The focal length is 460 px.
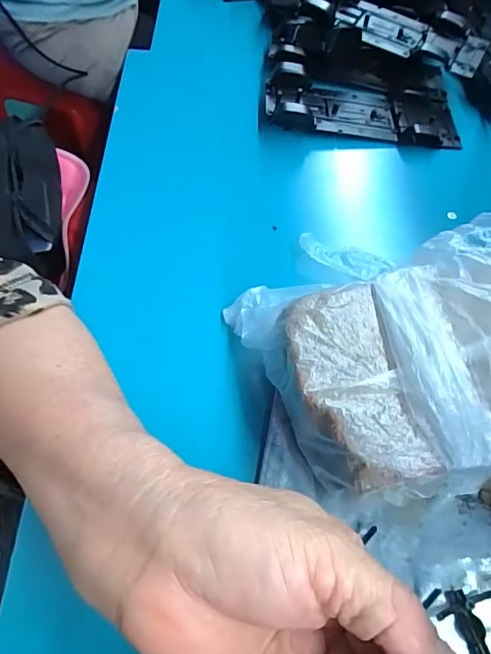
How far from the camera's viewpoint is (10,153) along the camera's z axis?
0.66 meters

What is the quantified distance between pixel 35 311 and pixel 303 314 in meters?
0.14

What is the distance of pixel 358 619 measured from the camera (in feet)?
0.46

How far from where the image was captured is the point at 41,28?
0.83 m

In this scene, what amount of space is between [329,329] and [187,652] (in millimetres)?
158

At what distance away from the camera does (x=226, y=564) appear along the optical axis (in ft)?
0.48

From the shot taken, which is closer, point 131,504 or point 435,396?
point 131,504

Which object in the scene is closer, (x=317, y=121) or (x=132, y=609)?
(x=132, y=609)

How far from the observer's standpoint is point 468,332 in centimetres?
24.8

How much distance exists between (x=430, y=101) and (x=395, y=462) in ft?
1.33

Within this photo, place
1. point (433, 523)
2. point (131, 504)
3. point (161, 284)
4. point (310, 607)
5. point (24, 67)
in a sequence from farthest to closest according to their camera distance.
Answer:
point (24, 67), point (161, 284), point (433, 523), point (131, 504), point (310, 607)

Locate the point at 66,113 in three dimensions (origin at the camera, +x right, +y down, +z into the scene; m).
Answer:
(-0.385, -0.466, 1.018)

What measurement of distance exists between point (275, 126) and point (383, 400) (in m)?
0.30

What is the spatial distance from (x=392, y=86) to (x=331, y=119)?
102 mm

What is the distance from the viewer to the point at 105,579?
16.4cm

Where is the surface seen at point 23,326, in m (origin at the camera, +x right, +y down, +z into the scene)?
(-0.114, -0.001, 0.248)

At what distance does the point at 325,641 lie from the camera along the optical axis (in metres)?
0.17

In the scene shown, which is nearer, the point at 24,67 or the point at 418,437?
the point at 418,437

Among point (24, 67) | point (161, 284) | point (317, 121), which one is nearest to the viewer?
point (317, 121)

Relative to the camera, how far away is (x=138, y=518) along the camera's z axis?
0.16 m

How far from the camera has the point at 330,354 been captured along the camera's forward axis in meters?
0.25

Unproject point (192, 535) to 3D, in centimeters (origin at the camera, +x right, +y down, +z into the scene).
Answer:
(-1.6, 6.7, 15.2)

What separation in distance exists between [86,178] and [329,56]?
444 mm
